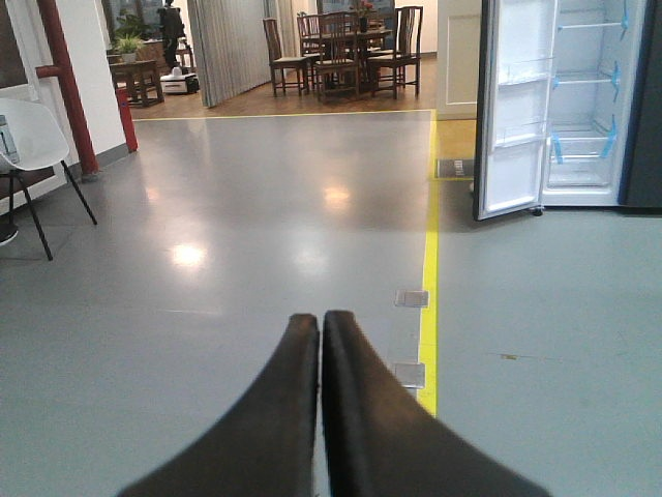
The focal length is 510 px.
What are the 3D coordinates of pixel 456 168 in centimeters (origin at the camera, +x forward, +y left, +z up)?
(339.0, -91.7, 39.2)

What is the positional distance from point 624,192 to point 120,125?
3697mm

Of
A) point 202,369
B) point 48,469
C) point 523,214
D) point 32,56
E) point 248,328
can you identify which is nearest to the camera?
point 48,469

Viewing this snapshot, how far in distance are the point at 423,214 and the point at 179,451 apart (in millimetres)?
1755

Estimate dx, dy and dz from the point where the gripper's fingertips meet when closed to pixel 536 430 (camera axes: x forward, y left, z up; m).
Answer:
(1.165, -0.543, -0.474)

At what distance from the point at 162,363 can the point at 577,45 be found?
2.535m

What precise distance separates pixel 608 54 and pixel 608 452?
6.841 feet

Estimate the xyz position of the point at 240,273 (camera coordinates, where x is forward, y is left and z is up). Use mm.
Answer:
(2228, 338, -202)

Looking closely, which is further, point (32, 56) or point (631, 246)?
point (32, 56)

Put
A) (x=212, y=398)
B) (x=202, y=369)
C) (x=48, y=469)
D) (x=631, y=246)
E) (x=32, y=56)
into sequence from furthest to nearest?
(x=32, y=56), (x=631, y=246), (x=202, y=369), (x=212, y=398), (x=48, y=469)

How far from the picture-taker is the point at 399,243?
2375 millimetres

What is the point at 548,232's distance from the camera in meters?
2.344

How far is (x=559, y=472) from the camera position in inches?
45.92

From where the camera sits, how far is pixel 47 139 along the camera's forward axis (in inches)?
105.76

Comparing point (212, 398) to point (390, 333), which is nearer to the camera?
point (212, 398)

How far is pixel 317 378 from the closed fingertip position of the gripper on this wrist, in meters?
0.016

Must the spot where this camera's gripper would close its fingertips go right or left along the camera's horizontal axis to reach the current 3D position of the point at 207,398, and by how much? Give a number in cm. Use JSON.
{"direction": "left", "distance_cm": 32.4}

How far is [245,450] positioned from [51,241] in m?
3.047

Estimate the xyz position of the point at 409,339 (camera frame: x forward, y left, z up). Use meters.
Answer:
(1.685, -0.299, -0.367)

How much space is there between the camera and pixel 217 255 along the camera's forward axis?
243.8cm

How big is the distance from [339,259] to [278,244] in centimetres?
35.8

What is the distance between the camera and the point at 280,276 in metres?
2.173

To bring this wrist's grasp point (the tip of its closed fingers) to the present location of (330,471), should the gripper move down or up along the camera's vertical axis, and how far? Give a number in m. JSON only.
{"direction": "down", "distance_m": 0.019}

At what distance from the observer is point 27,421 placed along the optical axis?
4.859 ft

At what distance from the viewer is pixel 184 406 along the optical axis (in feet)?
4.858

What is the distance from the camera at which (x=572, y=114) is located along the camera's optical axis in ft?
9.251

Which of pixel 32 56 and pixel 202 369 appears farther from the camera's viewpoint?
pixel 32 56
